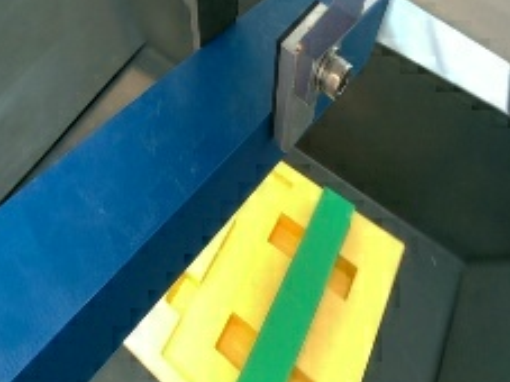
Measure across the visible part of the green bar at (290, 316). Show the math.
Physical size: about 3.8 cm
Endpoints: (269, 308), (309, 324)
Apparent size = sqrt((309 - 269)^2 + (324 - 308)^2) = 43 px
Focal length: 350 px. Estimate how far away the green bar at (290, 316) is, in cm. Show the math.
Distance from the camera = focal length * physical size / apparent size = 350 * 3.8 / 43 = 30.9 cm
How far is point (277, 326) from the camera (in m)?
0.322
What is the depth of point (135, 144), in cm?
13.1
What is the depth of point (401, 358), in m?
0.385
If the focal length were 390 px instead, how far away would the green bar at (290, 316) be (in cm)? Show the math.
Distance from the camera = focal length * physical size / apparent size = 390 * 3.8 / 43 = 34.5 cm
